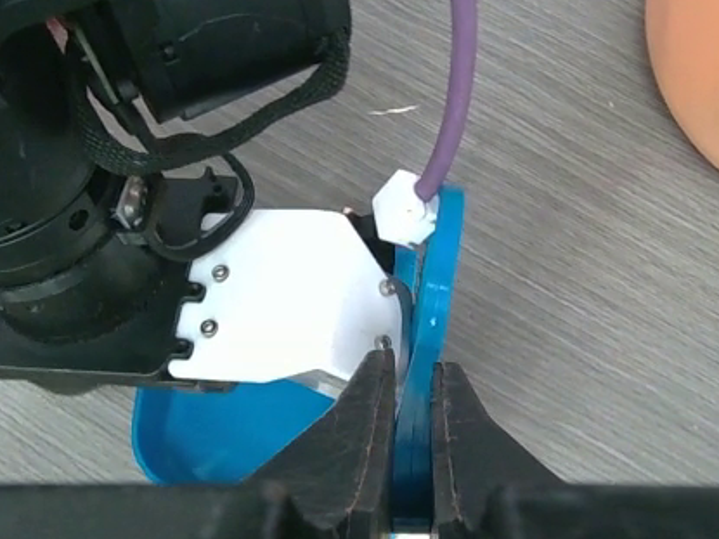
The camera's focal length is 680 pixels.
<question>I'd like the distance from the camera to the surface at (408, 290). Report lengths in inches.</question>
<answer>9.2 inches</answer>
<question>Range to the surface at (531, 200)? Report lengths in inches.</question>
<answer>13.1 inches</answer>
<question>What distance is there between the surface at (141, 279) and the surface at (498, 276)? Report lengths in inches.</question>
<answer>6.9 inches</answer>
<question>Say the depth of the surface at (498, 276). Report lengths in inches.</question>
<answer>12.9 inches</answer>
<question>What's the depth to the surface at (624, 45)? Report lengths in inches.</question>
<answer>13.7 inches</answer>
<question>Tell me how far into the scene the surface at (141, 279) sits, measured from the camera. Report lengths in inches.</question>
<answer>8.4 inches</answer>
